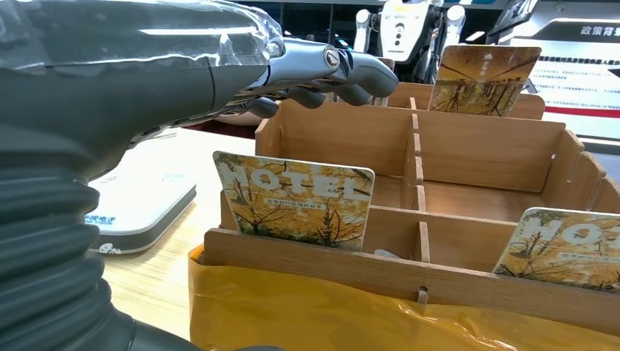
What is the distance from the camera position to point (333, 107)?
0.206 m

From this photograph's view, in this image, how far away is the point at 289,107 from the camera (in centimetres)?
21.3
